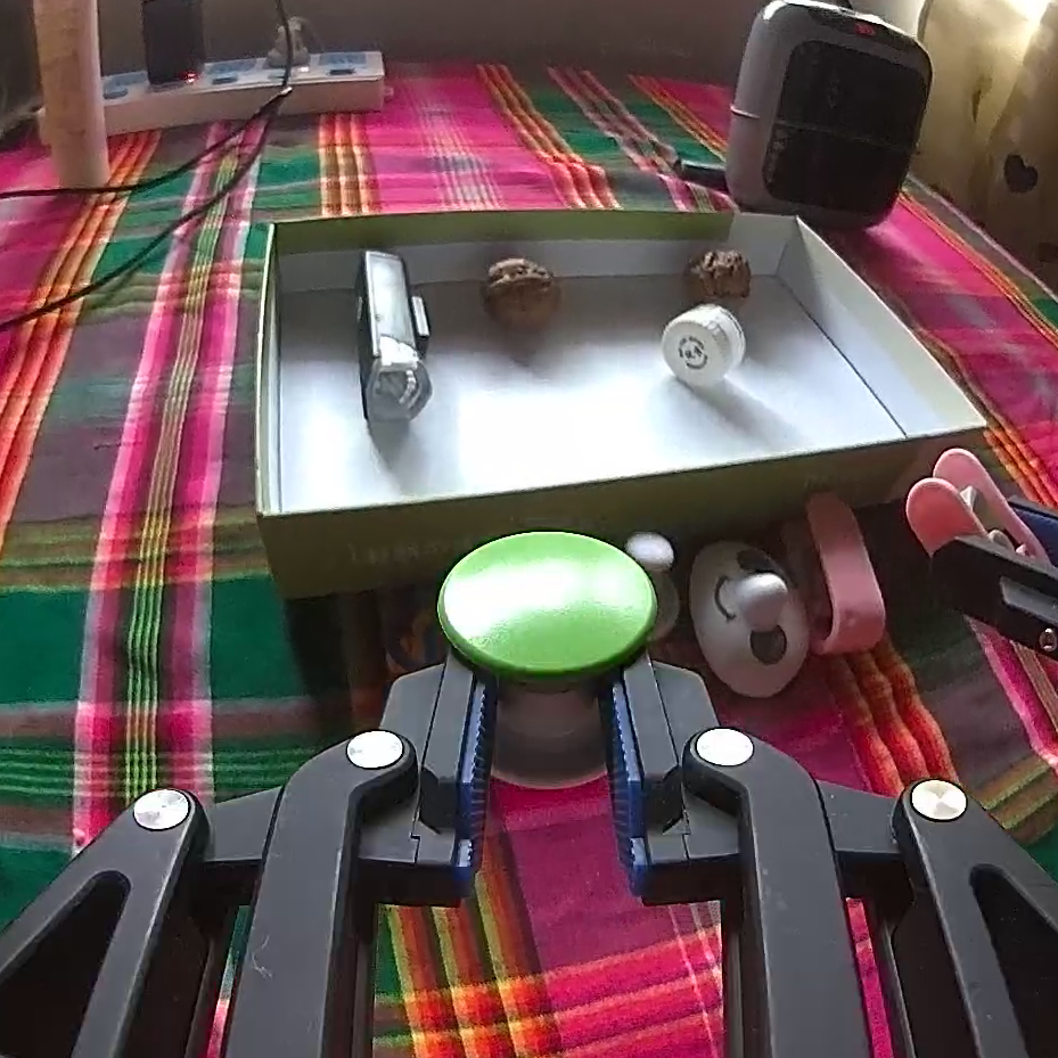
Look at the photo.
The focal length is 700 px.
width (the green-capped knob) = 3 cm
the box seen at (566,427)-the green-capped knob closer to camera = the green-capped knob
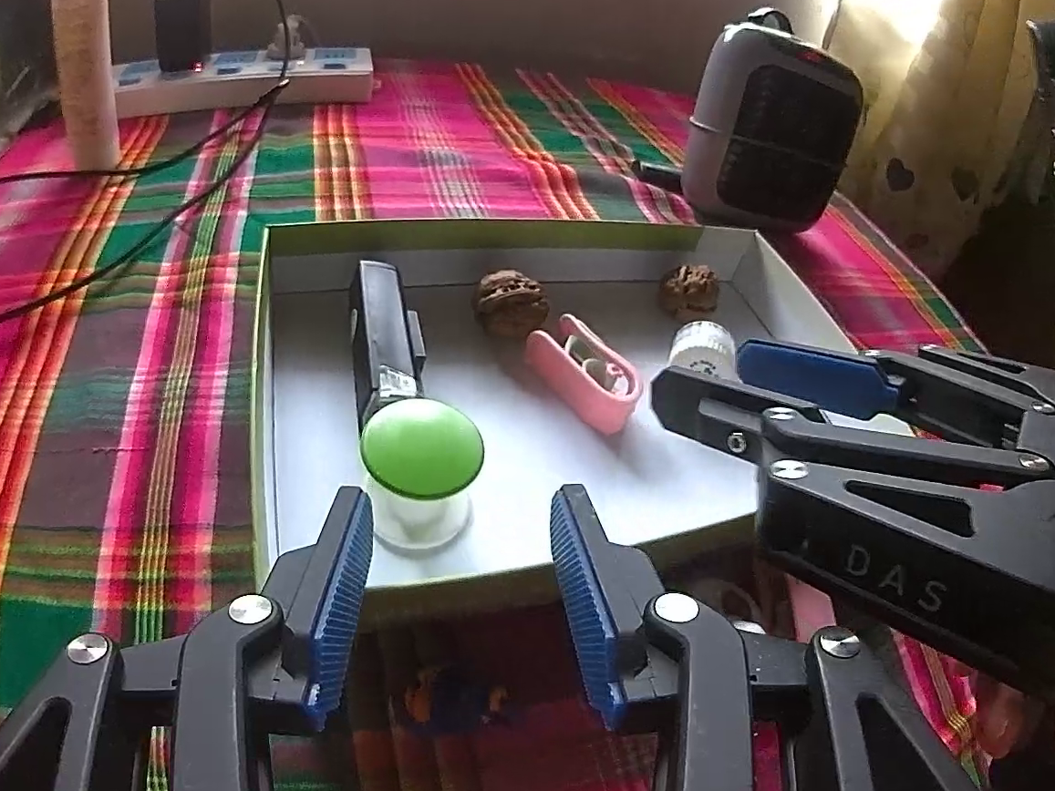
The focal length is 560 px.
the power strip-the pink case seen at (589,377) closer to camera = the pink case
